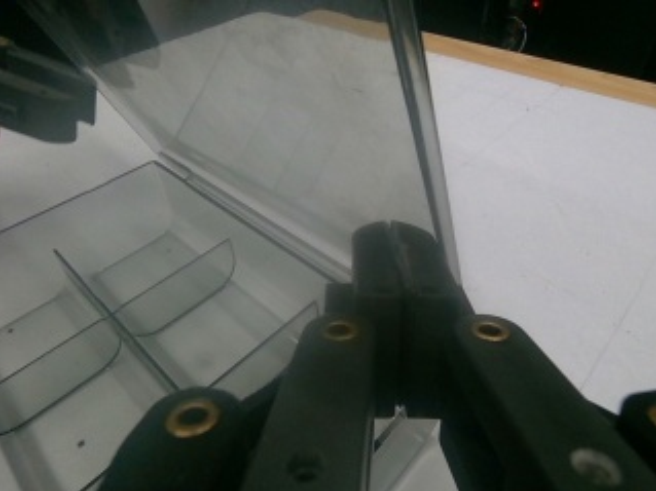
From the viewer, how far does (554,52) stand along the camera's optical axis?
1551mm

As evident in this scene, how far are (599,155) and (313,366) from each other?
29.3 cm

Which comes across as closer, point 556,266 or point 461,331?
point 461,331

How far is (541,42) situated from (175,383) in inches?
71.46

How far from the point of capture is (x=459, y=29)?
60.01 inches

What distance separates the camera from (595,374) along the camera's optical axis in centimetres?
17.0

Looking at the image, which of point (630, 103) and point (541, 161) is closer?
point (541, 161)

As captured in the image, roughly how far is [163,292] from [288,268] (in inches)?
2.45

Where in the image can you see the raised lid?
(256, 114)

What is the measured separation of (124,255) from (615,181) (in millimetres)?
288

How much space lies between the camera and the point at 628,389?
0.164 m

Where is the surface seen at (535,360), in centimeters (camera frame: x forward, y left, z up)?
(6.2, -3.0, -1.6)

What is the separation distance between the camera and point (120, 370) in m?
0.191

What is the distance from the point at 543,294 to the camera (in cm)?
20.1

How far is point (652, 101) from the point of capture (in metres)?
0.366

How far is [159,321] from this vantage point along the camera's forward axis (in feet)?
0.688

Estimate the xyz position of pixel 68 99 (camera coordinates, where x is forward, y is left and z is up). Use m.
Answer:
(0.206, 0.116, 0.065)

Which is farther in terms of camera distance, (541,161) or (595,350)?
(541,161)
